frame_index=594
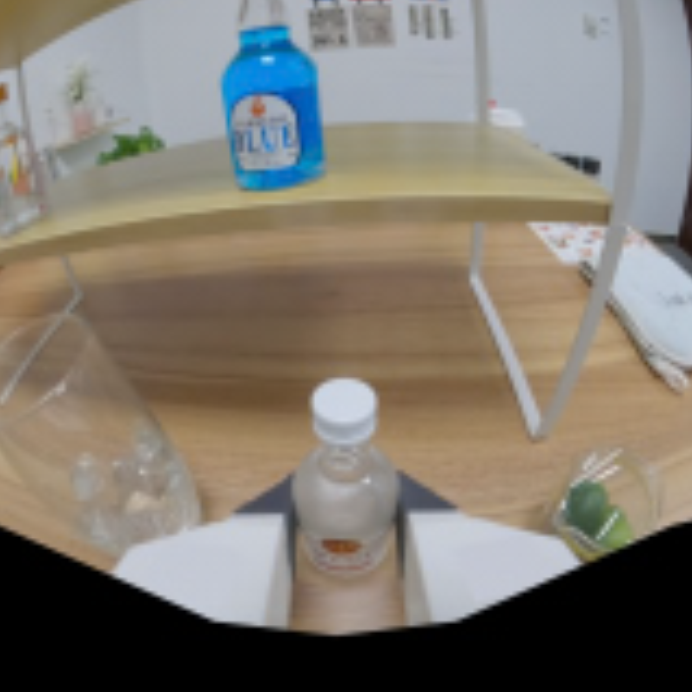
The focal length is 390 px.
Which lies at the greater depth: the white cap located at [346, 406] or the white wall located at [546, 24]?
white wall
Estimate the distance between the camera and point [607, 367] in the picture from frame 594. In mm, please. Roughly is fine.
260
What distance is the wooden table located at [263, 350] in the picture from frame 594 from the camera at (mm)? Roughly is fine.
311
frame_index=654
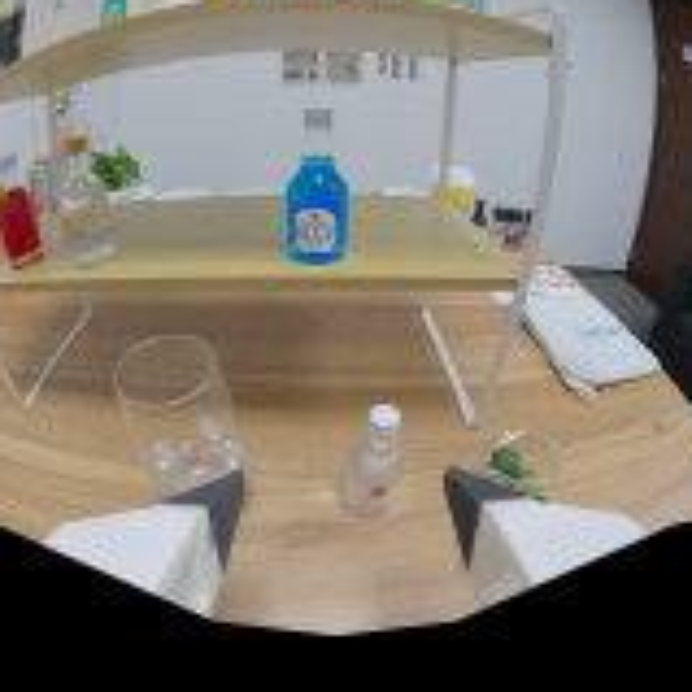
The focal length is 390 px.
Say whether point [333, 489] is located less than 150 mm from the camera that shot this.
No.
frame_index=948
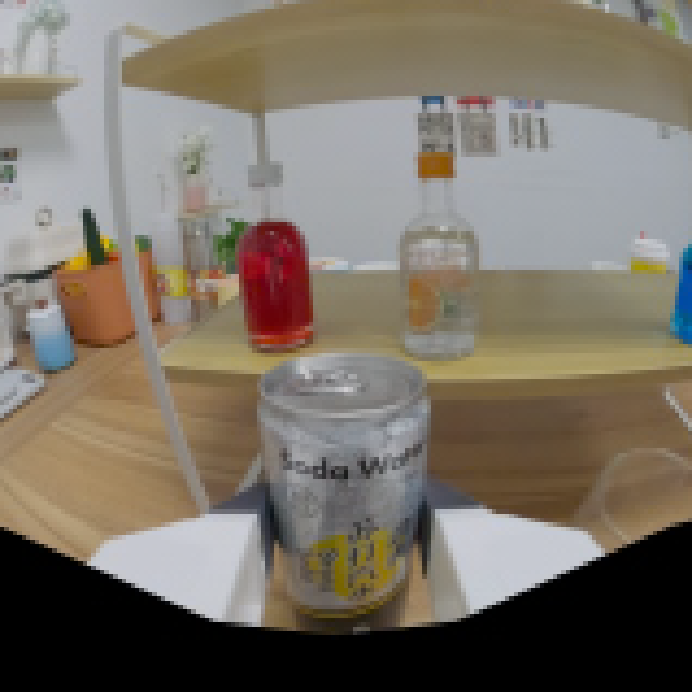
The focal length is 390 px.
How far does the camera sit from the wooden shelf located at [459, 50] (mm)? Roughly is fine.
151
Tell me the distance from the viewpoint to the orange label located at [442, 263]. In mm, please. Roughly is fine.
162
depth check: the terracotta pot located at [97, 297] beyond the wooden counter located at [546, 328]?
Yes.
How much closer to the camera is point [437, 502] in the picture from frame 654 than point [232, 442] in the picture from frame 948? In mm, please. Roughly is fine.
99
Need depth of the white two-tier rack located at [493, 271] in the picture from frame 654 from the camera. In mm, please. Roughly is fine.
250
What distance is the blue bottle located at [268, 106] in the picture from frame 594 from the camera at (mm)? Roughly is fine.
115
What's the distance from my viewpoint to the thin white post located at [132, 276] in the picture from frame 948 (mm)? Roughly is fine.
172
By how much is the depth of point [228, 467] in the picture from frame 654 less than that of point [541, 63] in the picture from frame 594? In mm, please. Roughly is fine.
1139
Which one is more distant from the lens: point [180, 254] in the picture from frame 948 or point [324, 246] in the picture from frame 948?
point [324, 246] in the picture from frame 948
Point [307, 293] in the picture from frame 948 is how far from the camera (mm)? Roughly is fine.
201
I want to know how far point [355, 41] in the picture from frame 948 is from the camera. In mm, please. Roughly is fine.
142
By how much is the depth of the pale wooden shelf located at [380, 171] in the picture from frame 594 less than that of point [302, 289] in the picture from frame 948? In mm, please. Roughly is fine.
47
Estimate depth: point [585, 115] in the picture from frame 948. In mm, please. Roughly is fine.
1426
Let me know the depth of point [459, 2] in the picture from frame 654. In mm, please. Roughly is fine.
142
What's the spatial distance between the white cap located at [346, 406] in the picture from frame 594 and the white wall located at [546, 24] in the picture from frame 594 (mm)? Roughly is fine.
2238
